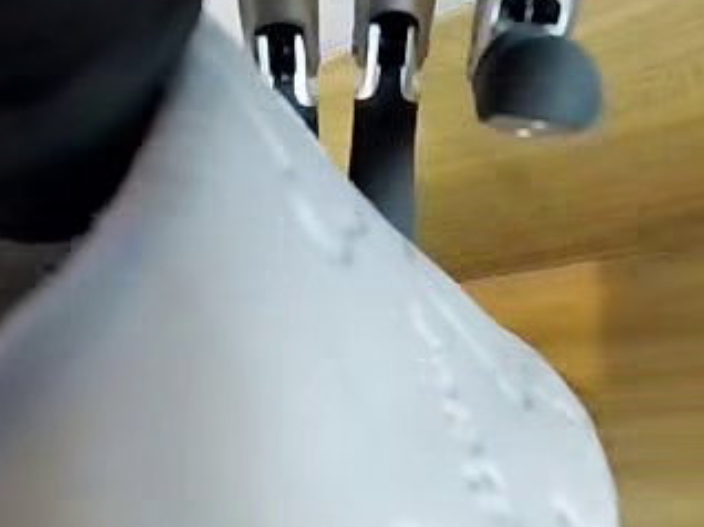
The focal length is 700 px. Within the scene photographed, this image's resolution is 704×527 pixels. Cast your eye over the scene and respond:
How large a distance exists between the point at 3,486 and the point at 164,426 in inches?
0.55

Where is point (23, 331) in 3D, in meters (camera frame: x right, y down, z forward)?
(-0.030, 0.006, 0.059)

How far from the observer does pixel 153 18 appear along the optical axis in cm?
6.6

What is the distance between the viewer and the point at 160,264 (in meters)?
0.065

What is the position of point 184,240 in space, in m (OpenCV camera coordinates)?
(-0.017, -0.002, 0.068)

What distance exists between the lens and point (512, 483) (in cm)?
8.2

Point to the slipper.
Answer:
(242,492)

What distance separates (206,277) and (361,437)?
0.069ft

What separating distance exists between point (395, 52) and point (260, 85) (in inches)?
2.49

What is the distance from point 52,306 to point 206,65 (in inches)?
1.45

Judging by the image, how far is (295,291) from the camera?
0.073 metres

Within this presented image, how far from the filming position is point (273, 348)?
6.8 cm

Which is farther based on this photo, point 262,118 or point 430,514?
point 262,118

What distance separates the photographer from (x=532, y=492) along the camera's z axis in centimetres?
8.5

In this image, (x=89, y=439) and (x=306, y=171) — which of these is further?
(x=306, y=171)

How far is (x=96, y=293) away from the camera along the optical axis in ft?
0.202

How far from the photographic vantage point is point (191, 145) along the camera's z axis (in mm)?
75
